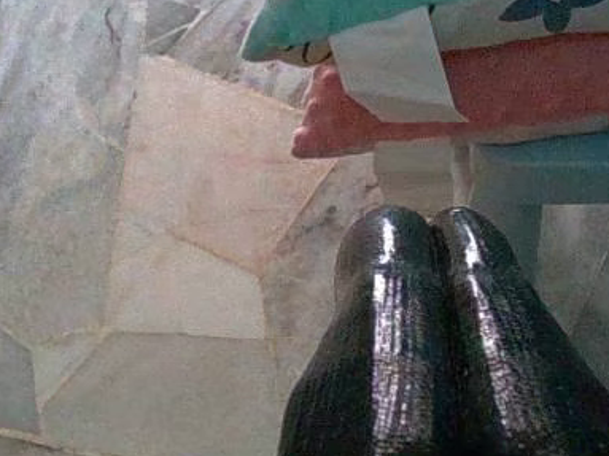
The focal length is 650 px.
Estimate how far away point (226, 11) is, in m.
0.936
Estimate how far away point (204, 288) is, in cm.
71.4
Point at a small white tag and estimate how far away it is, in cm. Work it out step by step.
Position in the image: (387, 59)
Edges: (350, 95), (441, 63)
Size in the image = sqrt((441 - 350)**2 + (95 - 63)**2) = 96 px
True size ~ 4.5 cm
Distance from the camera = focal length * true size / size in the image = 650 * 4.5 / 96 = 30.5 cm
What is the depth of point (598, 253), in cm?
67.2
